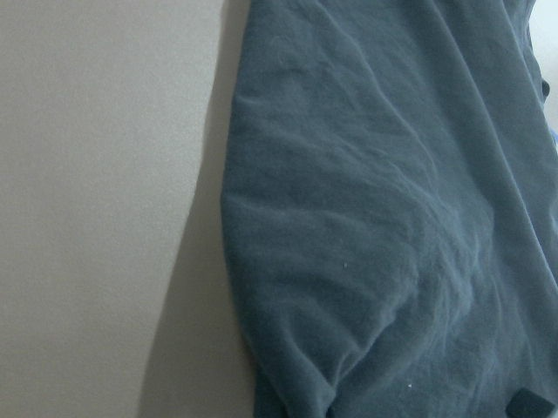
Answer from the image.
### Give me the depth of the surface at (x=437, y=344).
Close to 22.4 cm.

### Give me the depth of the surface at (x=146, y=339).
Close to 14.7 cm.

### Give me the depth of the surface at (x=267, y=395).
Close to 16.8 cm.

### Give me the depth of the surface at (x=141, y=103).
Close to 16.3 cm.

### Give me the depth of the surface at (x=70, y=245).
Close to 13.8 cm.

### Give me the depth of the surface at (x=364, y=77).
Close to 22.9 cm.

